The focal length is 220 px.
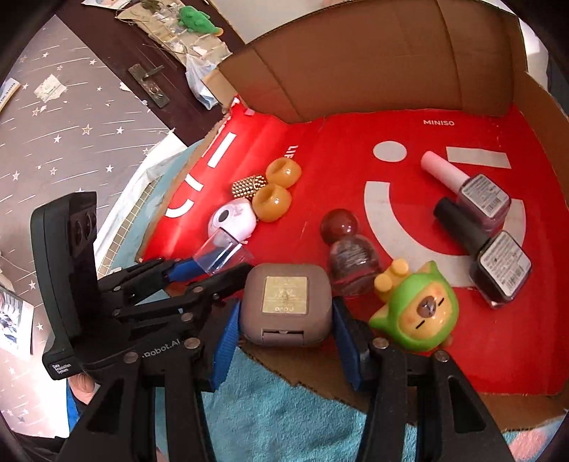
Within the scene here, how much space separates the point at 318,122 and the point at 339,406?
29.5cm

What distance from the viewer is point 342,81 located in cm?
18.7

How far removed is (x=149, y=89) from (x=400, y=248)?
1.00 m

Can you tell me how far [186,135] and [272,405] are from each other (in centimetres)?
97.7

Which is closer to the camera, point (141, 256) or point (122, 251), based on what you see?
point (141, 256)

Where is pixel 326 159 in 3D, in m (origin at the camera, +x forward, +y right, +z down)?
(0.204, 0.042, -0.089)

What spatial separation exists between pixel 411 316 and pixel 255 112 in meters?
0.32

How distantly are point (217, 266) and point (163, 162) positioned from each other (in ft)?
2.37

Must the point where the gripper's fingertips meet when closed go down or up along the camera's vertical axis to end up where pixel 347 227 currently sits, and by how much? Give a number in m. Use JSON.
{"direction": "up", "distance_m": 0.049}

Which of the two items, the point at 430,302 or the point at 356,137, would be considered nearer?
the point at 430,302

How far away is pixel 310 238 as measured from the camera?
0.17 m

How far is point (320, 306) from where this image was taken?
10.4 centimetres

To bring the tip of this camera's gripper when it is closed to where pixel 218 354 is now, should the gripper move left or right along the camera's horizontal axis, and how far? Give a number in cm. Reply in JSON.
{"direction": "left", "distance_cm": 2.7}

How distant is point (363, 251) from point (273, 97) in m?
0.25

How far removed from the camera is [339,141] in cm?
20.8

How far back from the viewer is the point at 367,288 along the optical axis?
0.376 feet

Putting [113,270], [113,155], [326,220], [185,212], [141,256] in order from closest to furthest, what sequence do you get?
[326,220] < [141,256] < [185,212] < [113,270] < [113,155]

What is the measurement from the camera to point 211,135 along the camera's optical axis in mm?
239

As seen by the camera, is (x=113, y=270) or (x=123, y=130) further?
(x=123, y=130)

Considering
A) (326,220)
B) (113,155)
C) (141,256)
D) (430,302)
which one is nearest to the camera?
(430,302)

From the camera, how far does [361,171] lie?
17.4 centimetres

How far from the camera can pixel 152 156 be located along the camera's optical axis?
62.9 cm

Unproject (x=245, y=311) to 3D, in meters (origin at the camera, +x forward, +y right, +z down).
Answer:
(0.106, -0.020, 0.032)

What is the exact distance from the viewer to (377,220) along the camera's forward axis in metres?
0.14

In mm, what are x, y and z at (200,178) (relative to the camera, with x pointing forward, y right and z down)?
(240, -102, -82)

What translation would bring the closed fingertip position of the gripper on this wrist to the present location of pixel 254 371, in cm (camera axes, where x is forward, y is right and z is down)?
(1.1, -2.4, 5.5)

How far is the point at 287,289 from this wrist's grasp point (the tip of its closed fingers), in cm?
2.2
